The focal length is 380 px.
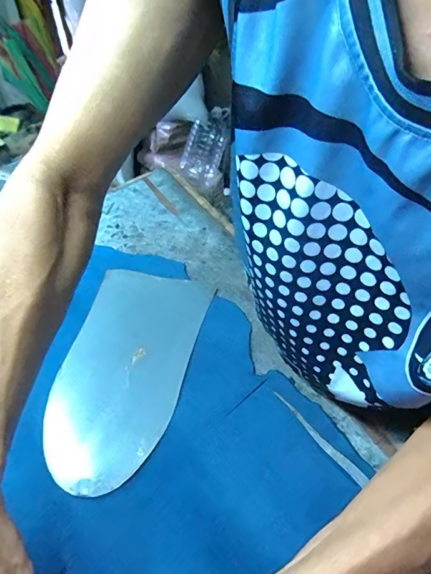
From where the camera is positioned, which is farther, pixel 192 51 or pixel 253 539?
pixel 253 539

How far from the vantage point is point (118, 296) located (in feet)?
1.808

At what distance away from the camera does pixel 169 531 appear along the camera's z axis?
0.371 meters

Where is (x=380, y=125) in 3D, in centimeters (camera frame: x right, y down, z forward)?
(8.5, -8.4, 19.7)

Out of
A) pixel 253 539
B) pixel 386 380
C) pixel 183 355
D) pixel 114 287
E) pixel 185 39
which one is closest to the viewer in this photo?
pixel 185 39

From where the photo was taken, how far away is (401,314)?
0.882 feet

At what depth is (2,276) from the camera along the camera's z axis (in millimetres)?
276

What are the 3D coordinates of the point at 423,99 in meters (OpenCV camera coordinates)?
(0.094, -0.085, 0.174)

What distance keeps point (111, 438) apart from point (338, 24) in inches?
16.45

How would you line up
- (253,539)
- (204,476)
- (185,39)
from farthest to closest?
(204,476) > (253,539) > (185,39)

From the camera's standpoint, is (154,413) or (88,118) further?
(154,413)

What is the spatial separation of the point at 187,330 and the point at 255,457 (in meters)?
0.182

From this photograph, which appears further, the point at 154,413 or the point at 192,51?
the point at 154,413

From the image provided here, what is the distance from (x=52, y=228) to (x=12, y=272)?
0.045 m

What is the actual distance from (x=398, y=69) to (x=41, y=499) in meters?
0.461

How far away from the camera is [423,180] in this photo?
19.9 cm

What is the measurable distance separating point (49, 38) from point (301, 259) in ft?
4.679

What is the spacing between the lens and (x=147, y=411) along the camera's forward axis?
0.444 m

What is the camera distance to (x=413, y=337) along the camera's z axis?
26.8 cm

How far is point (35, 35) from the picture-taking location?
1.206m

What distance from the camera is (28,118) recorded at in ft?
3.785

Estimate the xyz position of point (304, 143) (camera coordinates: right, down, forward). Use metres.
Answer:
(0.053, -0.086, 0.230)
